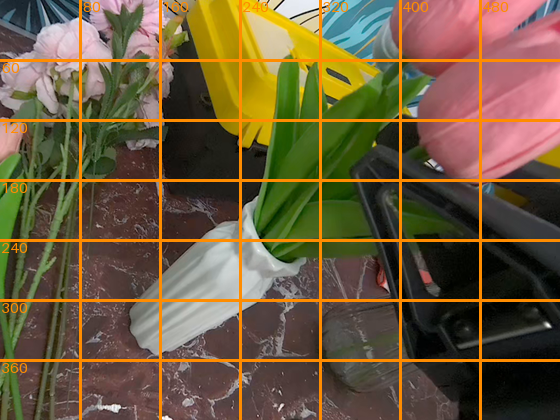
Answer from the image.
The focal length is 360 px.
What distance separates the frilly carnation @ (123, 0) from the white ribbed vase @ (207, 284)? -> 287mm
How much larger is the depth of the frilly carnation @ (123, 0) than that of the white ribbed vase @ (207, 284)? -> 104mm
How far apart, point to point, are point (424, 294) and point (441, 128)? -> 60mm
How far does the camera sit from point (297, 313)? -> 501mm
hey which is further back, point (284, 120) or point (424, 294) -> Point (284, 120)
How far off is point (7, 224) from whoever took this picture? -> 249mm
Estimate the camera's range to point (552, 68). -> 122mm
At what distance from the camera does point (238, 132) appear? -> 359mm
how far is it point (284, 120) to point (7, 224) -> 230mm
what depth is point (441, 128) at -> 134mm
